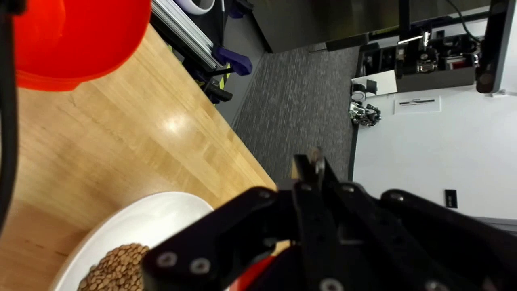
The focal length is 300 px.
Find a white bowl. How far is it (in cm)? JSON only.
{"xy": [164, 212], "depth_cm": 25.2}
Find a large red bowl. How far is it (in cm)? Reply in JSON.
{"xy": [79, 35], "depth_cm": 22.8}
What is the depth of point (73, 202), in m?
0.239
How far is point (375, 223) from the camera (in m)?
0.097
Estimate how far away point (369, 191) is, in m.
4.337
